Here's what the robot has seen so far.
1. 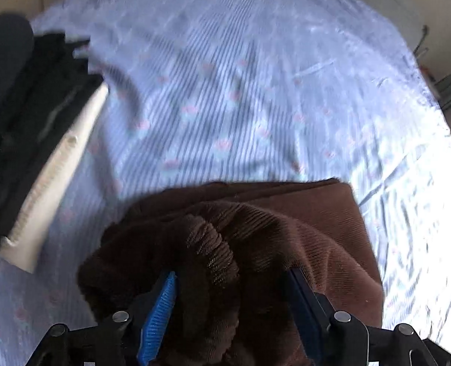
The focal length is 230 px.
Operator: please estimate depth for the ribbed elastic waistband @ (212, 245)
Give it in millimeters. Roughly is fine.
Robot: About 110mm.
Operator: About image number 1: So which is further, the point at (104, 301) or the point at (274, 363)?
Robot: The point at (104, 301).
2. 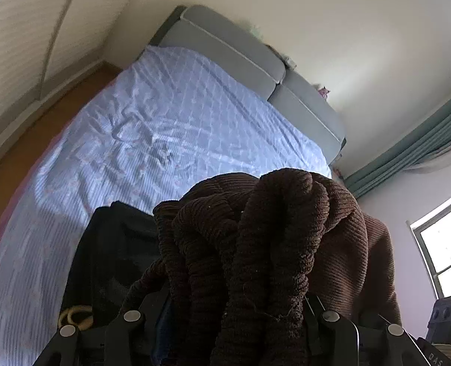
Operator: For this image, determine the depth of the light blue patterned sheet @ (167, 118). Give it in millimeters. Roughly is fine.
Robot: About 807mm.
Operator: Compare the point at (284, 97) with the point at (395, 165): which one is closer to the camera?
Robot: The point at (284, 97).
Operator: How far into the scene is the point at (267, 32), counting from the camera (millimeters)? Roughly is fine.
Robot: About 1566mm.
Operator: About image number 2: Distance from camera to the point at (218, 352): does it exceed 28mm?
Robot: Yes.
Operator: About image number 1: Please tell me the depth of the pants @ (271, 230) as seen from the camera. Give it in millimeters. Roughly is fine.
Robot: About 117mm.
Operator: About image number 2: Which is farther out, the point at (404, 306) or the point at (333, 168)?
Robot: The point at (333, 168).
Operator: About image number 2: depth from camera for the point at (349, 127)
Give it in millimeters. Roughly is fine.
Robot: About 2134mm.
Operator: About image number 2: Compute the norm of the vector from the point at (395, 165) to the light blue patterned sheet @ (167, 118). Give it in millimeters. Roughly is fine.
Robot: About 2292mm.
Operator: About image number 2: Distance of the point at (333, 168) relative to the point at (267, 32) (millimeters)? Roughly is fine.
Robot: About 1692mm.
